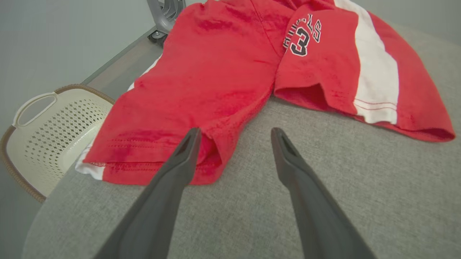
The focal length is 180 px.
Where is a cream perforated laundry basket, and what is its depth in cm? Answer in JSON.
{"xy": [50, 133], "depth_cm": 47.5}
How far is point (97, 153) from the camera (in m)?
0.138
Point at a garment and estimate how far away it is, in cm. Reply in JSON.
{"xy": [230, 79], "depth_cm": 16.9}
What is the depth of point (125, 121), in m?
0.152
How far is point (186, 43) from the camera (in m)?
0.222
